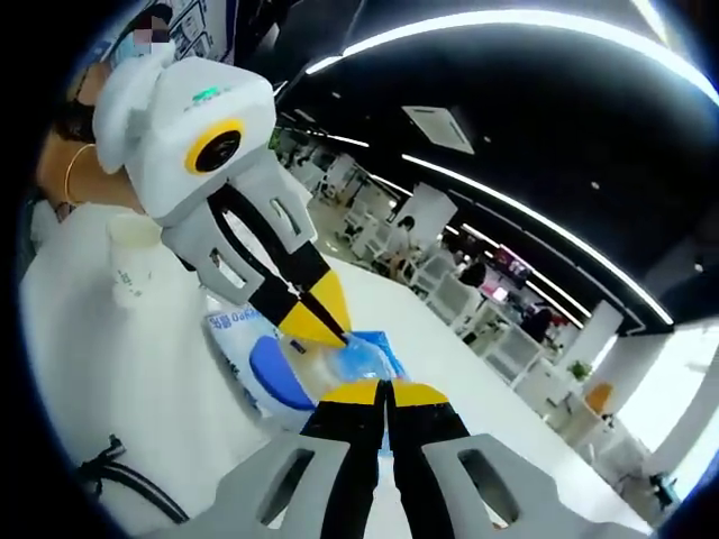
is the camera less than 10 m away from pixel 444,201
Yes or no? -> Yes
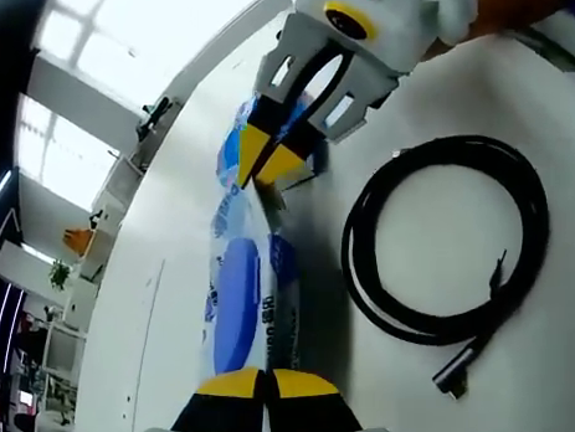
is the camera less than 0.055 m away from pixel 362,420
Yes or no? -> No
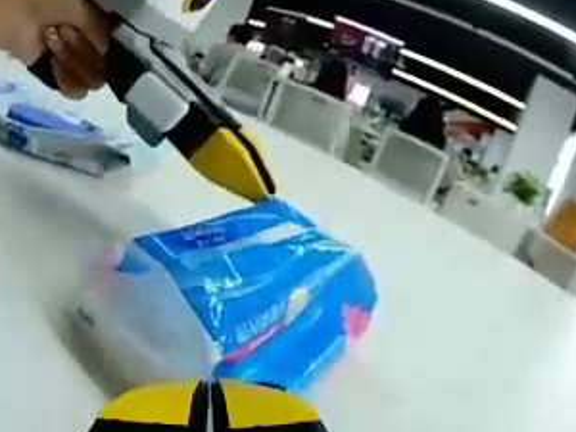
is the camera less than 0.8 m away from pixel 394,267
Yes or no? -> Yes
